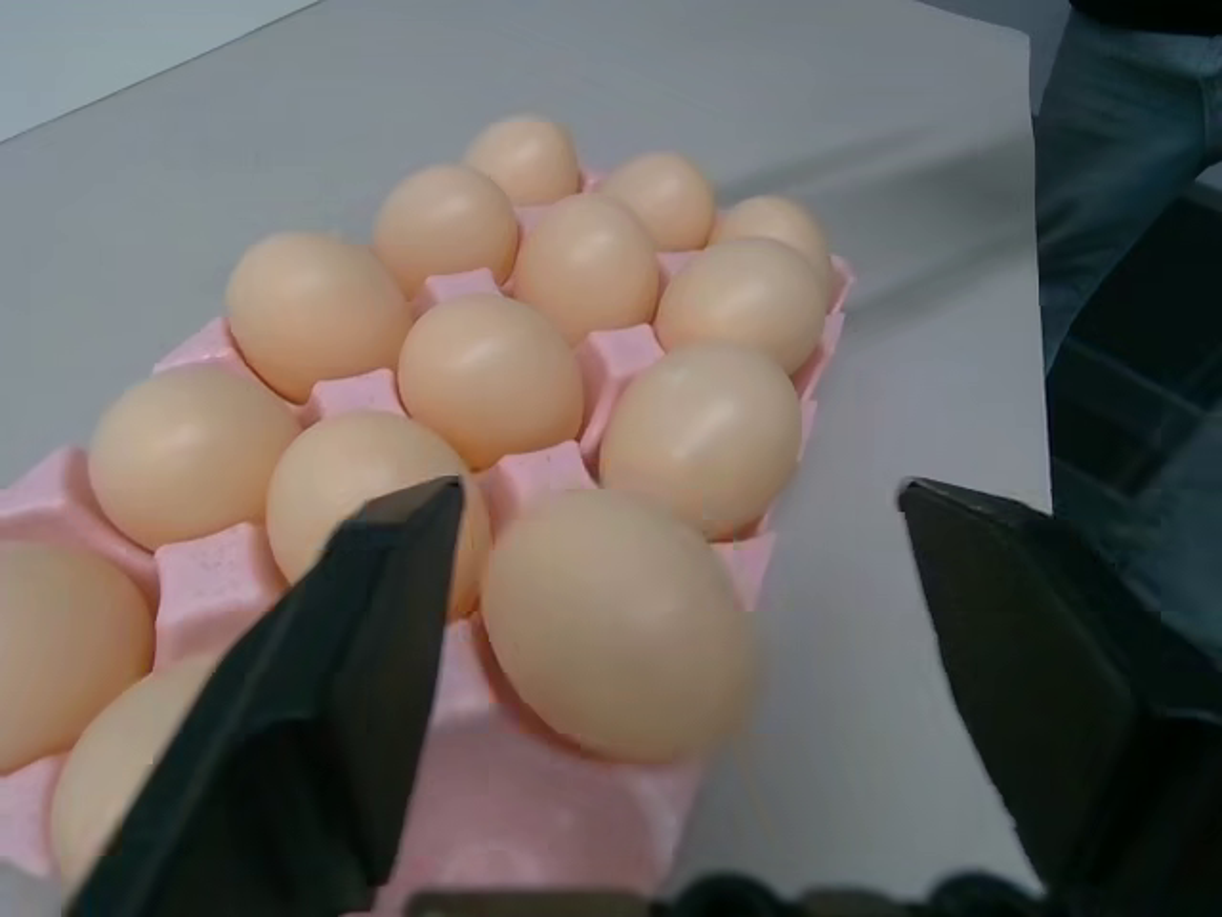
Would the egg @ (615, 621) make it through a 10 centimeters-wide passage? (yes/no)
yes

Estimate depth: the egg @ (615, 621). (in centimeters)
11.4 centimeters

